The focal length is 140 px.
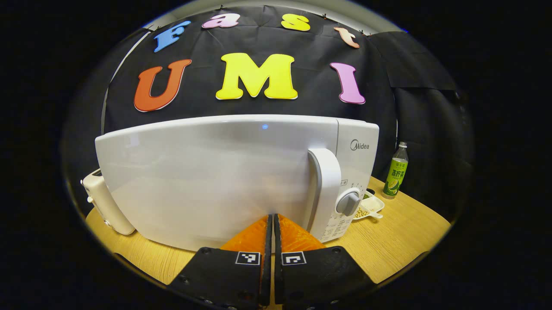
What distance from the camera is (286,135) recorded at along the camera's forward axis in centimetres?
11.5

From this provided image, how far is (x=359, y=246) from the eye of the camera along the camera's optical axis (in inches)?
6.91

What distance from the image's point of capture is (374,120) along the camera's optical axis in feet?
1.856

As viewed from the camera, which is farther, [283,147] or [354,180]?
[354,180]

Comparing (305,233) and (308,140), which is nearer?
(305,233)

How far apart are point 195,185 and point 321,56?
75.9 cm

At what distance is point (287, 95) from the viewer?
0.498 metres

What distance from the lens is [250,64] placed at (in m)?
0.445

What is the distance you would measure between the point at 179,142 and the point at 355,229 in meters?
0.359

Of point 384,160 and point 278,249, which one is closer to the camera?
point 278,249

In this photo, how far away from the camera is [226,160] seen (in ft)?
0.364

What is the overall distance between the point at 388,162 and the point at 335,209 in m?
0.771

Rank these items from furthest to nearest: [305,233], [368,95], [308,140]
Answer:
1. [368,95]
2. [308,140]
3. [305,233]

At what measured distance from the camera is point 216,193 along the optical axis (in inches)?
4.63

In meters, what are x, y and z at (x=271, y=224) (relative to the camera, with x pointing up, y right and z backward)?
(-0.073, -0.002, -0.117)

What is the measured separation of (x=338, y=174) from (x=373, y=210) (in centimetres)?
29.3

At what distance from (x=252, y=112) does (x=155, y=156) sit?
0.446 metres

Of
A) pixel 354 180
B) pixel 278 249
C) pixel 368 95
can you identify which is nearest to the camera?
pixel 278 249

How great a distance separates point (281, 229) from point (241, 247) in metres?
0.042

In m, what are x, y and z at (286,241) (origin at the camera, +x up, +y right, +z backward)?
(-0.072, 0.010, -0.086)

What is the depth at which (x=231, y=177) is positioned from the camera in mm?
116

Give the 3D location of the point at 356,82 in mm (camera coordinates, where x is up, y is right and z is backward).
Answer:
(437, 427, -515)

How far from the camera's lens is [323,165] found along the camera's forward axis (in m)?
0.110
